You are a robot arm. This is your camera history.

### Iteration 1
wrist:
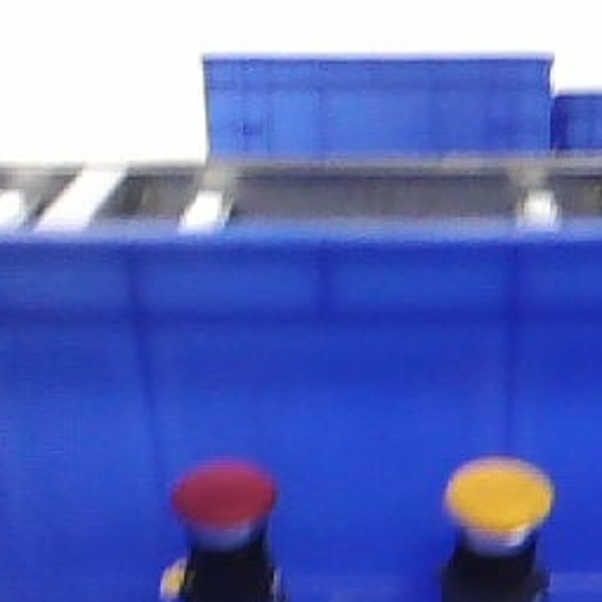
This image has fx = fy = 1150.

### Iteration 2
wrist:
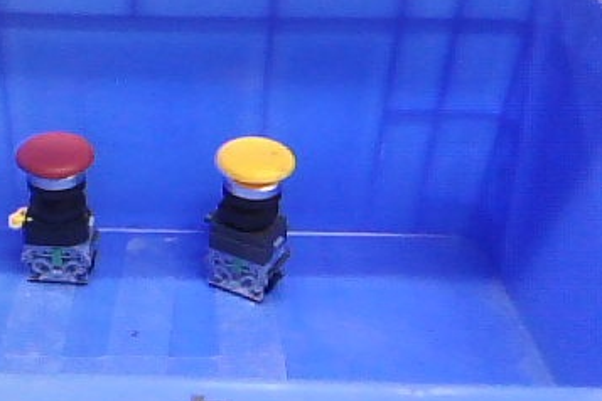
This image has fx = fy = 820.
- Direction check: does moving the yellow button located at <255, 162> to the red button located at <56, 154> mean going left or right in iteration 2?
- left
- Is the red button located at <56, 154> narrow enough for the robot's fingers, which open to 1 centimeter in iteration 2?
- nope
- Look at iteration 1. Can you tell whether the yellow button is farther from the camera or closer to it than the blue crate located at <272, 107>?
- closer
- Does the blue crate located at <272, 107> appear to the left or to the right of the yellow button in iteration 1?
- left
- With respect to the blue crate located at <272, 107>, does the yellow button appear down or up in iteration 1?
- down
